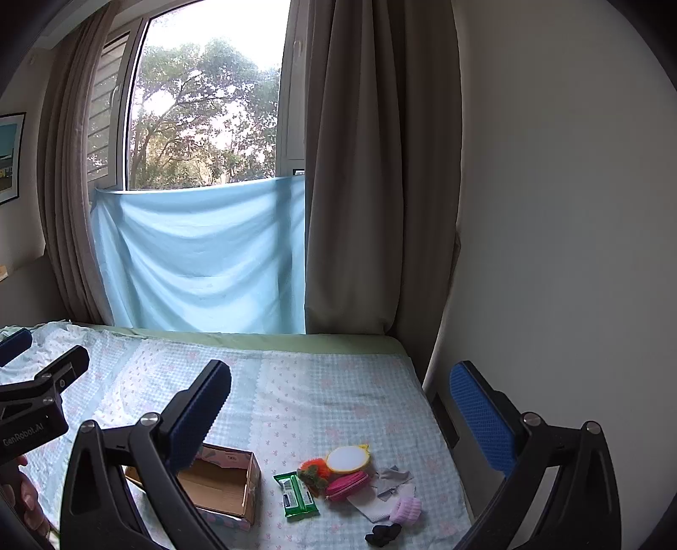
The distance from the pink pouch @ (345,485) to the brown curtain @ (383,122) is 103.1 cm.
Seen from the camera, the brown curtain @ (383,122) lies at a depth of 73.6 cm.
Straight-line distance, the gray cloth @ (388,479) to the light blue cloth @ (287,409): 35.5 cm.
